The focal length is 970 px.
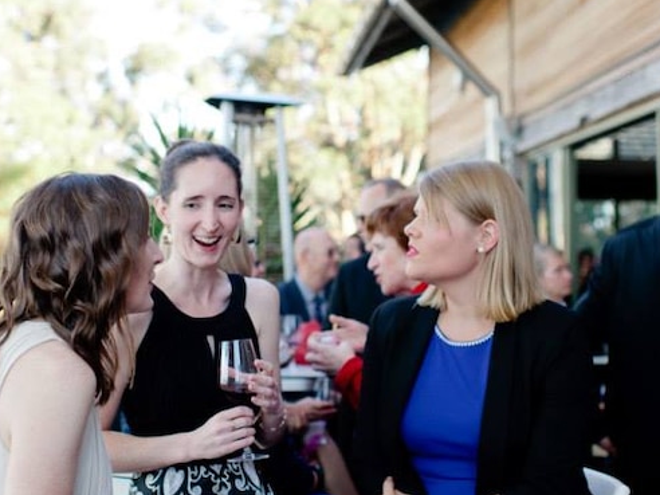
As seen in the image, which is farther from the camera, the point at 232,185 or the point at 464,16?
the point at 464,16

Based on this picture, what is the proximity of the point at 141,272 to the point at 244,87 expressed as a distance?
24663 millimetres

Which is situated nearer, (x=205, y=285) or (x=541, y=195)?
(x=205, y=285)

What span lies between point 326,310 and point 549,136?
11.3 ft

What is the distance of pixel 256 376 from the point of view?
2030 mm

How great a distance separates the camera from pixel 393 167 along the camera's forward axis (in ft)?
86.2

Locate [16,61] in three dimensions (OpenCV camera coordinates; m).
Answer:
(-9.06, -5.39, 27.92)

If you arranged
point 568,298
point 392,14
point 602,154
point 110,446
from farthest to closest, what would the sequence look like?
1. point 392,14
2. point 602,154
3. point 568,298
4. point 110,446

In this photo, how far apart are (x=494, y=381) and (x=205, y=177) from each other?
89 cm

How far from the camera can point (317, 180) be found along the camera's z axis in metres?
26.6

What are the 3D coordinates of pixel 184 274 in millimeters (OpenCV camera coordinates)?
(-372, 68, 2484)

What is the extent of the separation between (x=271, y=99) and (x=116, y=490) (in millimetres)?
4306

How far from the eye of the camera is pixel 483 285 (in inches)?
92.2

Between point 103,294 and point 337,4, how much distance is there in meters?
23.8

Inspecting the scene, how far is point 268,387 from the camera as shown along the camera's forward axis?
2050 millimetres

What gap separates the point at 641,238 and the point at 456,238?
3.45ft

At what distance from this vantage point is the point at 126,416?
2363 mm

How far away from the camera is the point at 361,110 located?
86.3 feet

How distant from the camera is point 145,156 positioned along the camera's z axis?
24.9 ft

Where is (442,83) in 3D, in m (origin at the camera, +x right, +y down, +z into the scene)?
(1.46, -2.13, 12.57)

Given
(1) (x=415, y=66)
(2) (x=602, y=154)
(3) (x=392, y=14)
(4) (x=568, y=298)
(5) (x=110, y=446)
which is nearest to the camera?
(5) (x=110, y=446)

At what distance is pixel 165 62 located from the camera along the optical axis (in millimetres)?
26814

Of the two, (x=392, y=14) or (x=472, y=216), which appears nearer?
(x=472, y=216)
